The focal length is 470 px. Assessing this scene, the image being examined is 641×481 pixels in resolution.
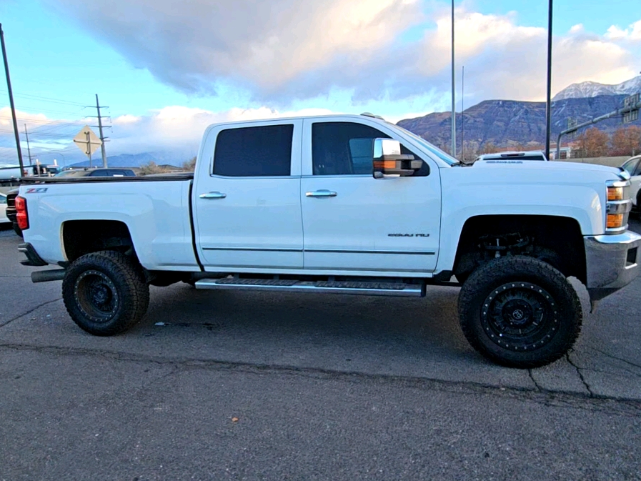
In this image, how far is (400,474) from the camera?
245 cm

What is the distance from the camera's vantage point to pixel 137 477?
2544 mm

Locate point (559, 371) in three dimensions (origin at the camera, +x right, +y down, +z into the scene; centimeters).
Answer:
(184, 101, 353)

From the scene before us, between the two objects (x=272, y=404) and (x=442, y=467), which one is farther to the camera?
(x=272, y=404)

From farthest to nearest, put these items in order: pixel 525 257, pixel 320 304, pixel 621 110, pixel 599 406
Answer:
pixel 621 110
pixel 320 304
pixel 525 257
pixel 599 406

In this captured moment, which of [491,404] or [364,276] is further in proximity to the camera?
[364,276]

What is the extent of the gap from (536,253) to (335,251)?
1.75m

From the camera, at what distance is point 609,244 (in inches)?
136

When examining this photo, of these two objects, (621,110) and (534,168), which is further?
(621,110)

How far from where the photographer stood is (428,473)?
8.03ft

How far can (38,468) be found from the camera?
2665mm

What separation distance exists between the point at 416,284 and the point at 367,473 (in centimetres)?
182

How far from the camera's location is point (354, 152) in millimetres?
4146

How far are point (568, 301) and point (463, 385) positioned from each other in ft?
3.32

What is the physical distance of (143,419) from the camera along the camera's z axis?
124 inches

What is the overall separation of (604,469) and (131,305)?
4065 millimetres

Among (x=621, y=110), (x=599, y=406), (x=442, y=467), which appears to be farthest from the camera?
(x=621, y=110)

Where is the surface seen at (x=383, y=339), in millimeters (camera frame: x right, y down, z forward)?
(599, 939, 4411)

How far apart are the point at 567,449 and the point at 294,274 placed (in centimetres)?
256

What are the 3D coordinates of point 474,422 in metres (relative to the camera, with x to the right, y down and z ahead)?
(0.97, 1.14, 2.90)

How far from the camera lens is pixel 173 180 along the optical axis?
4658 mm

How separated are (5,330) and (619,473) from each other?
568 cm

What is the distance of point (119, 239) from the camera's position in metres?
5.11
